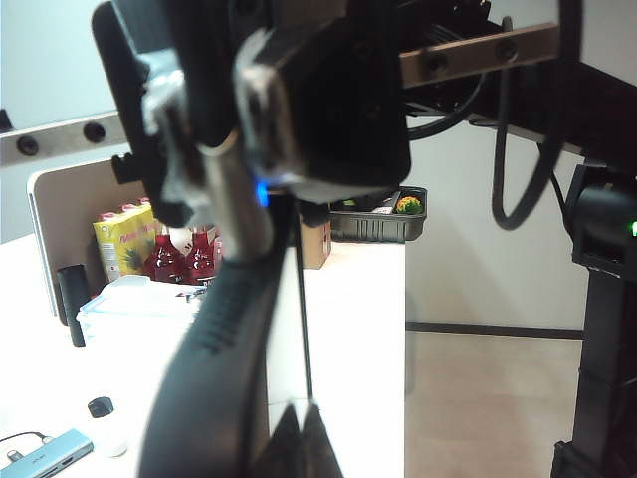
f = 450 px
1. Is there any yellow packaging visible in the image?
Yes, yellow packaging is visible on the left side.
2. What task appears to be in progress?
A robot appears to be operating around a white table of assorted items, although the exact task is unclear.
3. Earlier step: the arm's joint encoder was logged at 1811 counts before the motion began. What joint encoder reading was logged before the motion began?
1811 counts
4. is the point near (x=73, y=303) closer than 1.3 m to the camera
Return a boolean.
true
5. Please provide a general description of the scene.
Black robotic equipment with cables extends across a bright room in the foreground. Behind it, a white surface holds yellow drink packaging, bottles of red liquid, a clear plastic container and a small blue device. A black tray stands farther back near a pale wall.
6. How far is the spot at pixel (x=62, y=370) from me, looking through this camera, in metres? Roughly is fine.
0.8
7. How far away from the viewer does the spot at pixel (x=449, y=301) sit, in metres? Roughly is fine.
2.4
